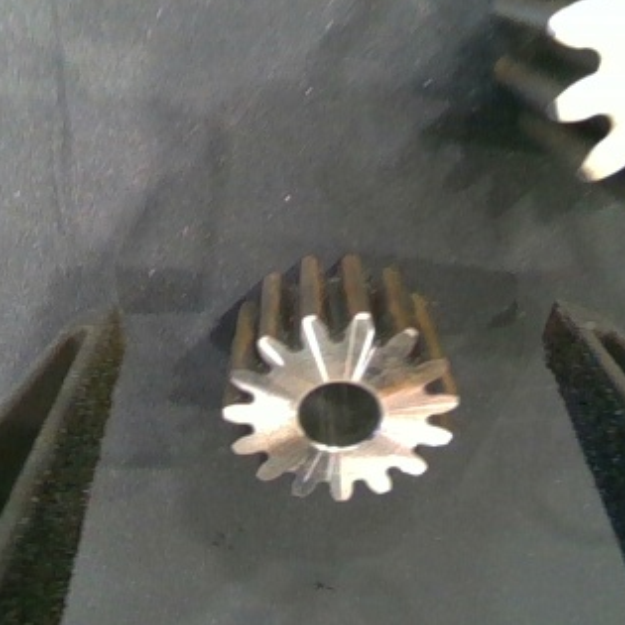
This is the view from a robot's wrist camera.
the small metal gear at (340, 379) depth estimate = 0.110 meters
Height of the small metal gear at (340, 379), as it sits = 0.027 meters
